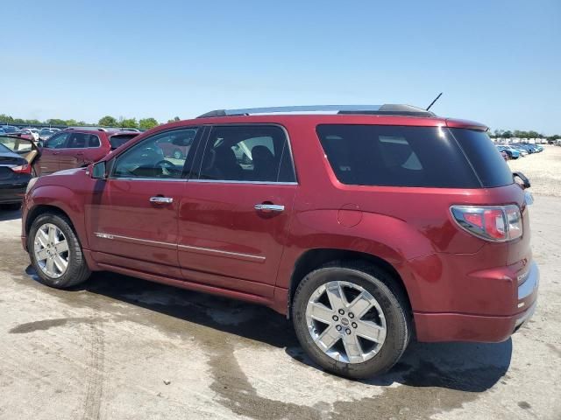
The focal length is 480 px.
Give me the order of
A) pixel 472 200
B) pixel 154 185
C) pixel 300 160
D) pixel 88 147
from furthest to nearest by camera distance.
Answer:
pixel 88 147, pixel 154 185, pixel 300 160, pixel 472 200

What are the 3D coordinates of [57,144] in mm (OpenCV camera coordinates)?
(-5741, -1680, 12359)

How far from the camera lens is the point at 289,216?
3.43 metres

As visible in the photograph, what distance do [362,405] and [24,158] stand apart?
8.43 m

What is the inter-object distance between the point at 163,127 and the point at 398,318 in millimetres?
2586

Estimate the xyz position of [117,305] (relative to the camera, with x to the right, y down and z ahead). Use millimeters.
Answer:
(-1539, 909, 4547)

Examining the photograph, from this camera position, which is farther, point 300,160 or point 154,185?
point 154,185

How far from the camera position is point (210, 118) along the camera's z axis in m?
4.10

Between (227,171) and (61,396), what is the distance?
1.95m

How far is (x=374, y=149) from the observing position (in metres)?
3.34

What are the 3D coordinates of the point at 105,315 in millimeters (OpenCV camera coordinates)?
(-1557, 941, 4277)

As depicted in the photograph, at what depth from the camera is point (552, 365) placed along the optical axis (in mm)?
3621

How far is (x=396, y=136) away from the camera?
3277mm

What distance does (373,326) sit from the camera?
3.18 m

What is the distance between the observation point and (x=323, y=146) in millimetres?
3480

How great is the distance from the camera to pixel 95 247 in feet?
15.0

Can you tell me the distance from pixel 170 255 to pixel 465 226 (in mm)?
2373

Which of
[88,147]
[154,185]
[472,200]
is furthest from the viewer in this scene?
[88,147]

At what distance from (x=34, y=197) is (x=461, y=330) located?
423cm

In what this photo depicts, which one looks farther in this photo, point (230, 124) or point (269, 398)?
point (230, 124)

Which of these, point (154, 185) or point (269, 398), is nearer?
point (269, 398)

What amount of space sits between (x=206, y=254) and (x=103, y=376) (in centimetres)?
115

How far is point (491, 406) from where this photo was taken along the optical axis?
9.96 ft
